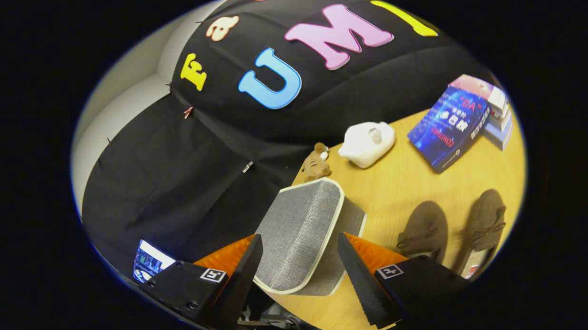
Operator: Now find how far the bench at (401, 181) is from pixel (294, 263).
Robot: approximately 35.1 cm
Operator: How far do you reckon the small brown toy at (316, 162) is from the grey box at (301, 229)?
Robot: approximately 48.3 cm
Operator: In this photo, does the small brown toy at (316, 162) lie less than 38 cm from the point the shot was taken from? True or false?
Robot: false
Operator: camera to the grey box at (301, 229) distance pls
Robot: approximately 25.6 cm
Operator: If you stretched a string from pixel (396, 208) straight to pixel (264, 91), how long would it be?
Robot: approximately 84.6 cm
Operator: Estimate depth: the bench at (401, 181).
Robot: approximately 34.8 cm
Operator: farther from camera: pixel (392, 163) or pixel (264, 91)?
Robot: pixel (264, 91)
